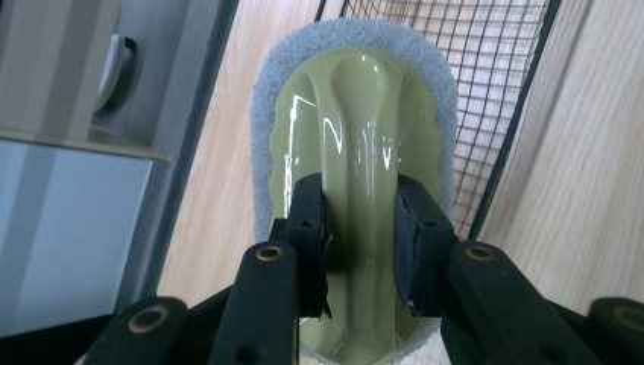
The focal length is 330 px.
* **depth of the spot at pixel (198, 225) (cm):** 44.0
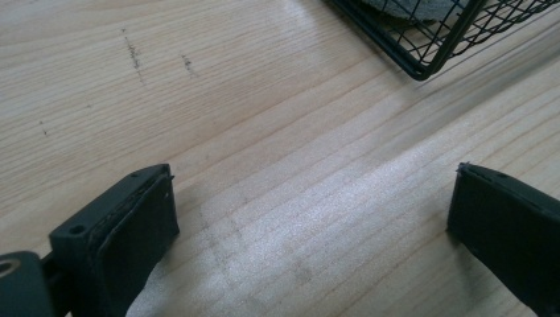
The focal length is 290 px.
* **depth of the spot at pixel (402, 12) (cm):** 13.2
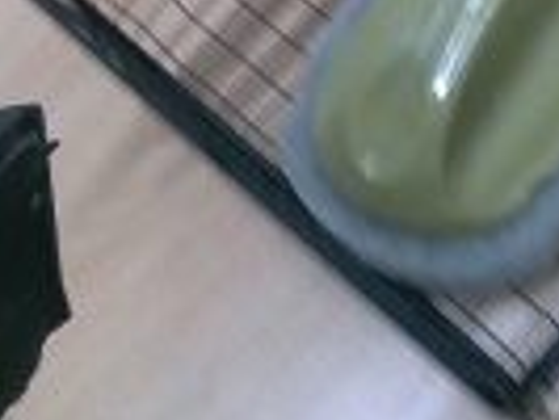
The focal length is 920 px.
* **depth of the spot at pixel (69, 212) (cm):** 27.1
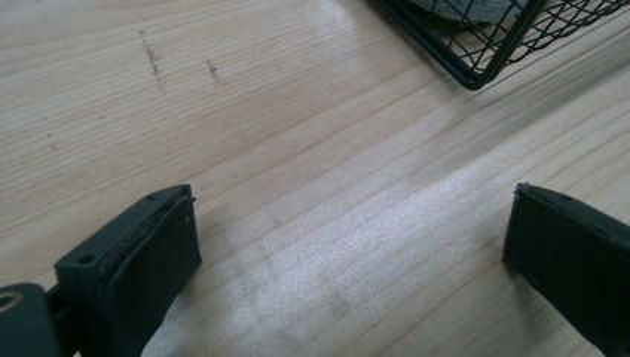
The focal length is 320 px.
* **depth of the spot at pixel (177, 18) (cm):** 14.7
